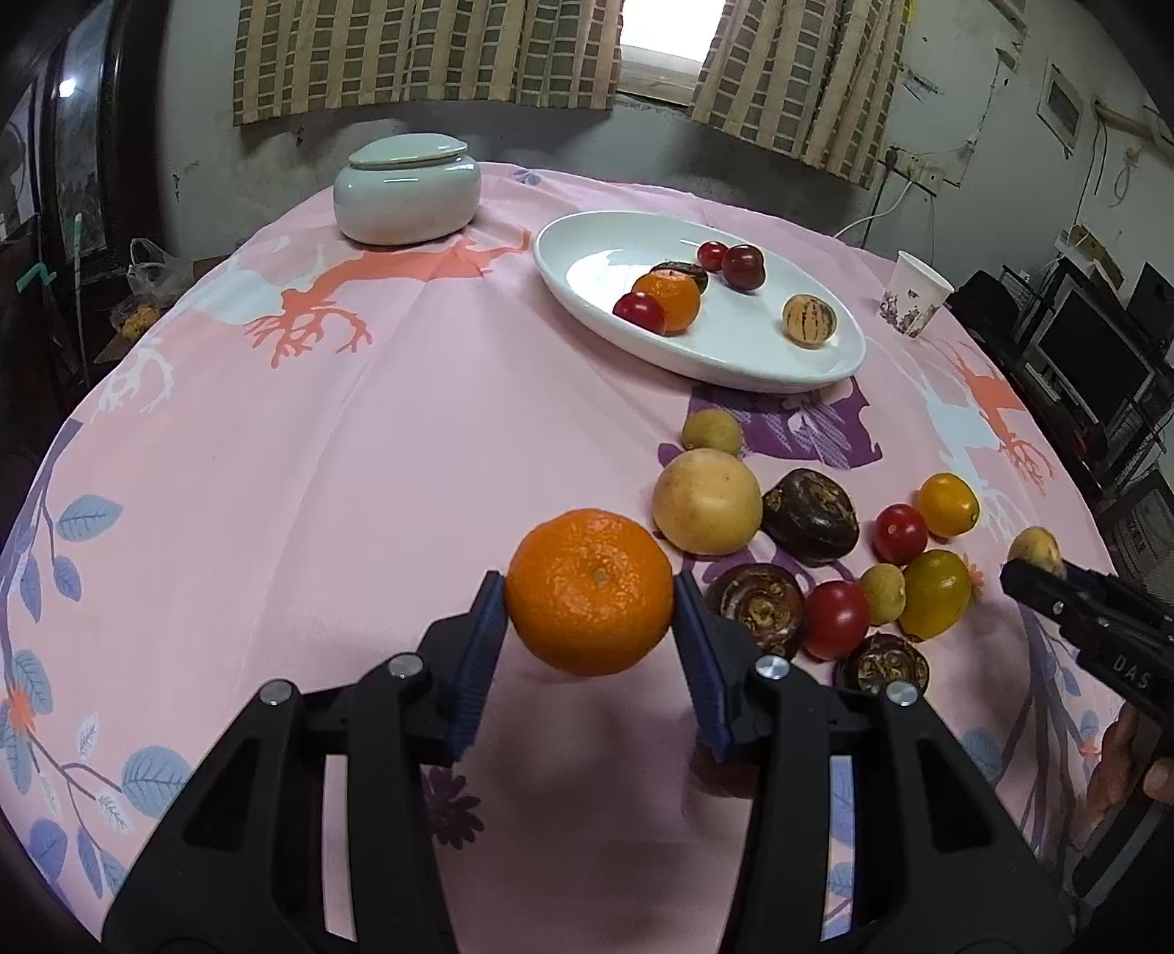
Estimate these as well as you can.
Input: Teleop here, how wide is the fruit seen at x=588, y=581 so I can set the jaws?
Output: 4.2 cm
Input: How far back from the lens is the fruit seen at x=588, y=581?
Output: 10.4 cm
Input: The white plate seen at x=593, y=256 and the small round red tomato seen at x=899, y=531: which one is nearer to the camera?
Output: the small round red tomato
